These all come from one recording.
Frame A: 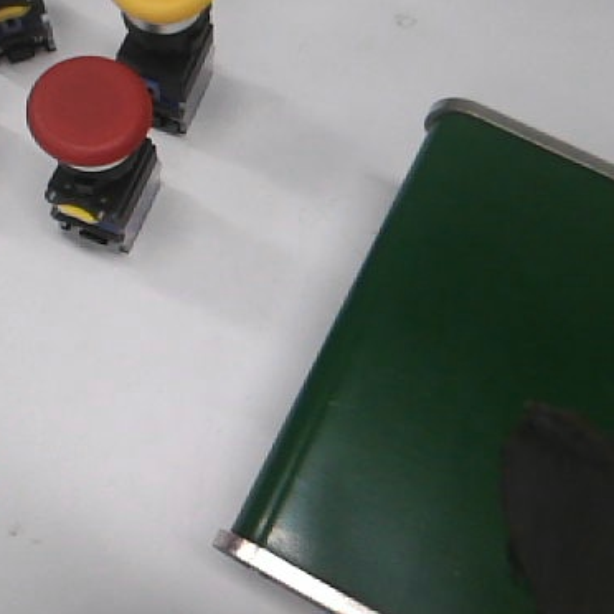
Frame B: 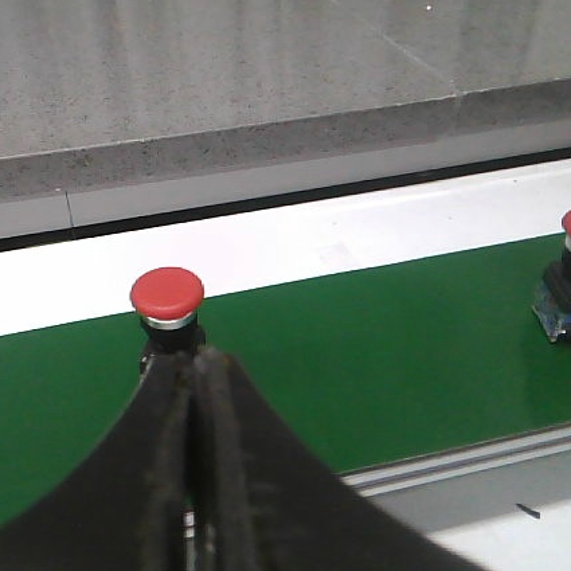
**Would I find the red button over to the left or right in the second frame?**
left

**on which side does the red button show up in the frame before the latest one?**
left

